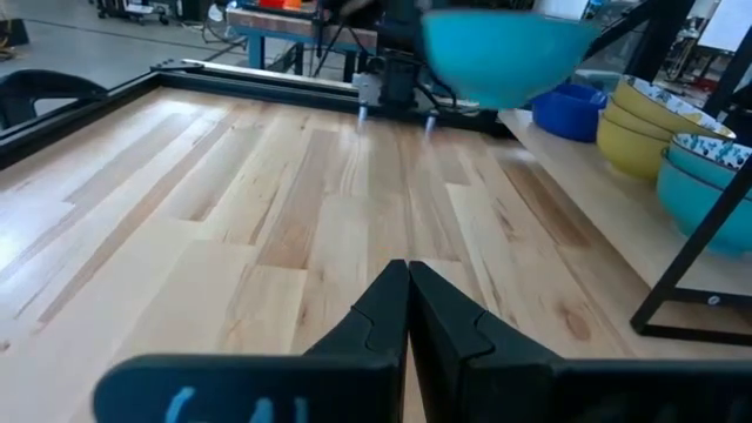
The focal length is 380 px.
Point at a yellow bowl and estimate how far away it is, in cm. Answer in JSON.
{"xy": [630, 148], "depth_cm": 38.3}
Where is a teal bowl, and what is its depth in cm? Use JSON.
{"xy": [687, 195], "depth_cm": 27.9}
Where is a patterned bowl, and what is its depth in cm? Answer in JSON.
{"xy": [709, 160], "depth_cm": 26.3}
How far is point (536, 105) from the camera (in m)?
0.525
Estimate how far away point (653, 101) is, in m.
0.355
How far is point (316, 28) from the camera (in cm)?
146.3
